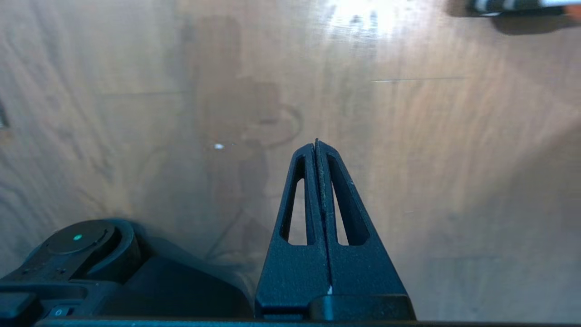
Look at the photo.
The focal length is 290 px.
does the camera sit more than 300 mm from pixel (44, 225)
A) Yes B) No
A

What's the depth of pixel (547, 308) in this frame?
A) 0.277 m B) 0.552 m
B

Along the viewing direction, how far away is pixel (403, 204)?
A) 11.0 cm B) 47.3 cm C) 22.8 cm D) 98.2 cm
B

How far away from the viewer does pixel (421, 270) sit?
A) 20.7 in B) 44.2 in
A

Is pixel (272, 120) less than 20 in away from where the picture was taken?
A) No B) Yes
B

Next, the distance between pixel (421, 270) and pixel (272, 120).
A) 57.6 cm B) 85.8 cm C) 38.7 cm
C

